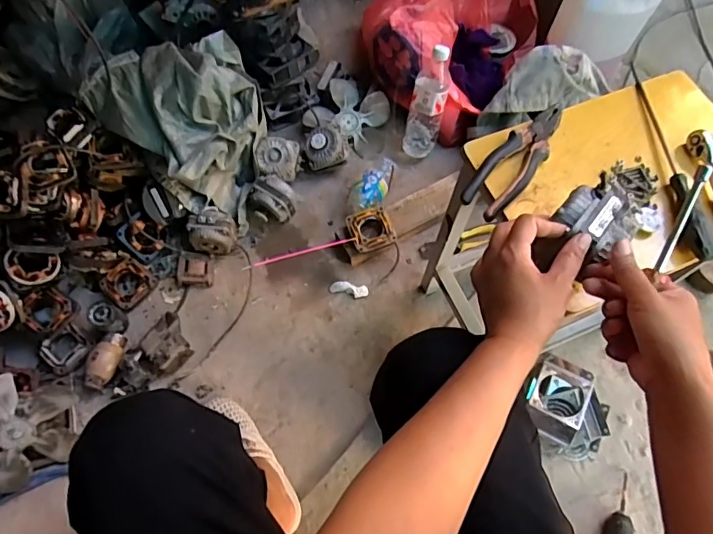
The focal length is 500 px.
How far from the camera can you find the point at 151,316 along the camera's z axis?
0.963 metres

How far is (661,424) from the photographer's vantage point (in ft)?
1.261

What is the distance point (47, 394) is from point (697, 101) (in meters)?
1.036

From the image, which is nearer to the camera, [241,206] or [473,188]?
[473,188]

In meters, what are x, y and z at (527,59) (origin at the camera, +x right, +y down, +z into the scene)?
(0.343, -0.417, 0.994)

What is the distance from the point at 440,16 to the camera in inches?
39.60

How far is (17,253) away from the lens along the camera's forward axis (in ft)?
2.793

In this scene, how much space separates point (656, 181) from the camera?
57.0 cm

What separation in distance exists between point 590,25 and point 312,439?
0.952m

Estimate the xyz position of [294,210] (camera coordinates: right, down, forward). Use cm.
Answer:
(-12.8, -11.8, 103.6)

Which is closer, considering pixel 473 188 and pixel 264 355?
pixel 473 188

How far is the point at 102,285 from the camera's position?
0.947m

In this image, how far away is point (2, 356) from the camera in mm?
916

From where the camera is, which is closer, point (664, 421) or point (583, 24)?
point (664, 421)

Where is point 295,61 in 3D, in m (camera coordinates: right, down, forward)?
(-0.127, -0.429, 1.042)

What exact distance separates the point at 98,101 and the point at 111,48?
0.256m

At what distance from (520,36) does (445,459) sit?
102.3 centimetres

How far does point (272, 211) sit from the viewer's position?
989mm

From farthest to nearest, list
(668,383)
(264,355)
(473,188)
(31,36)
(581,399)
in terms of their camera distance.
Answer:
1. (31,36)
2. (264,355)
3. (581,399)
4. (473,188)
5. (668,383)

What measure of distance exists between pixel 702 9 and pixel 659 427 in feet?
4.503

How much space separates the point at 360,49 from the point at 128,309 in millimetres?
766

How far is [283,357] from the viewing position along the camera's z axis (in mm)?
938

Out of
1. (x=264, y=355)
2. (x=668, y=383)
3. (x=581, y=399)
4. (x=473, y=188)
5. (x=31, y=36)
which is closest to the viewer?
(x=668, y=383)
